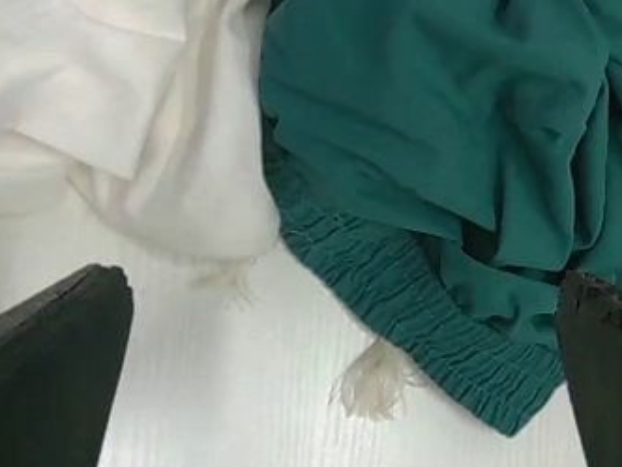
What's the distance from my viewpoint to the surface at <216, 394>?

Approx. 31.7 centimeters

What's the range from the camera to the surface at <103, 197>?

Approx. 29.0 centimeters

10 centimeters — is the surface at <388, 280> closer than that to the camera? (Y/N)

N

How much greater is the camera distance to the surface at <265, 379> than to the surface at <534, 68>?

Approx. 8.5 centimeters

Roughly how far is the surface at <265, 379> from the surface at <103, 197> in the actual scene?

Approx. 10.4 centimeters

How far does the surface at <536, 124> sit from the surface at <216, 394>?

Approx. 17.2 centimeters

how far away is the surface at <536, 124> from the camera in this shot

Approx. 25.8 centimeters

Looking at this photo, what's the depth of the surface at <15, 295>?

Approx. 29.1 centimeters

